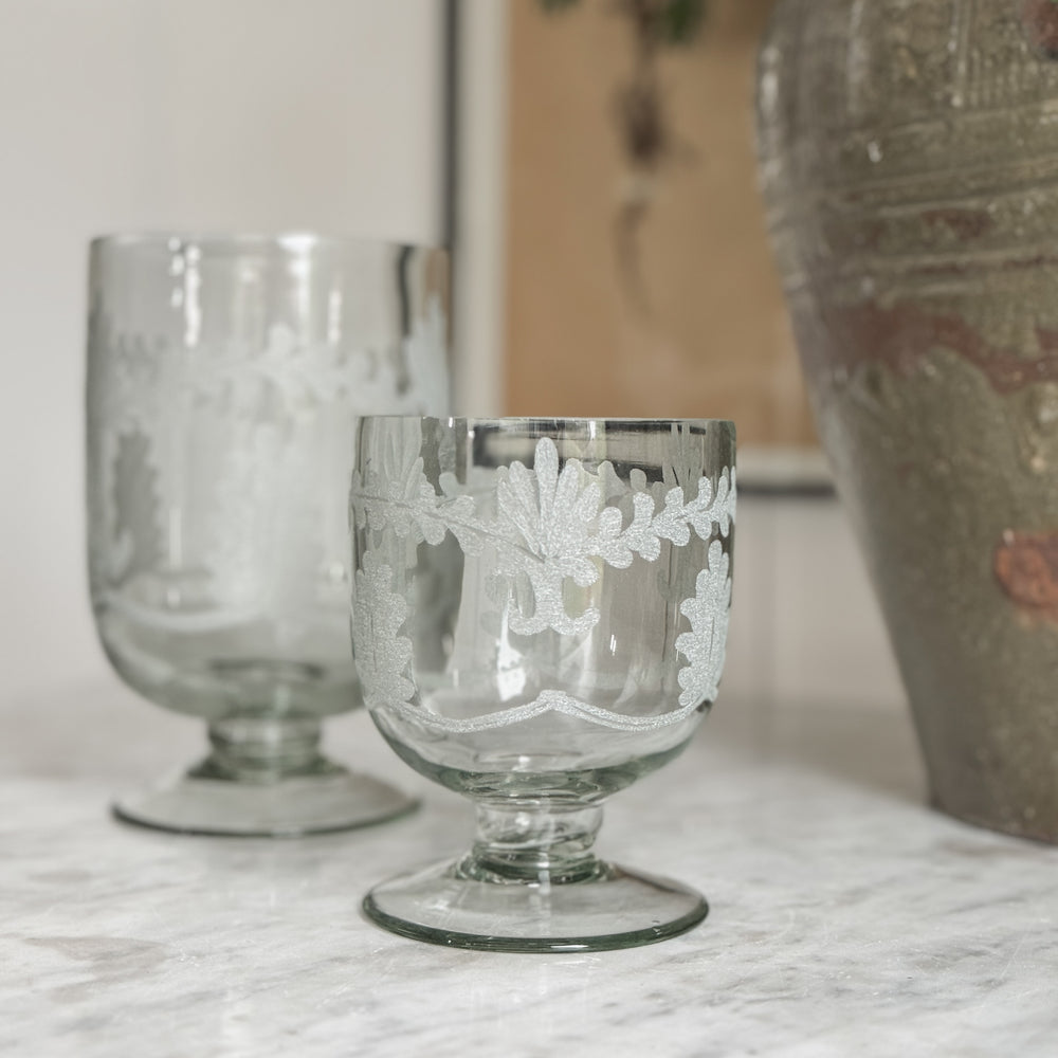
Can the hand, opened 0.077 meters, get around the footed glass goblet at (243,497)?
No.
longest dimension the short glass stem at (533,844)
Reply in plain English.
The longest measurement of the short glass stem at (533,844) is around 0.030 meters.
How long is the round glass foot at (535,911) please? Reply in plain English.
The true length of the round glass foot at (535,911), not its pixel size, is 0.076 meters.
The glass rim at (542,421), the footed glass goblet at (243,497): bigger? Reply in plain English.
Judging true size, the larger of the glass rim at (542,421) and the footed glass goblet at (243,497) is the footed glass goblet.
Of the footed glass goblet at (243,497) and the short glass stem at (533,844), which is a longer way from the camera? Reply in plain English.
Of the two, the footed glass goblet at (243,497) and the short glass stem at (533,844), the farther is the footed glass goblet.
